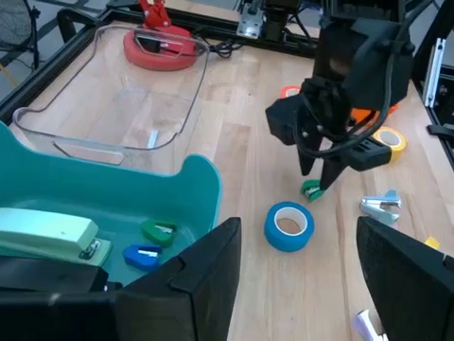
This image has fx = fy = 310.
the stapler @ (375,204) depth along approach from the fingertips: 11.9 inches
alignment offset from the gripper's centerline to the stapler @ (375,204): right: 5.5 inches / down: 5.3 inches
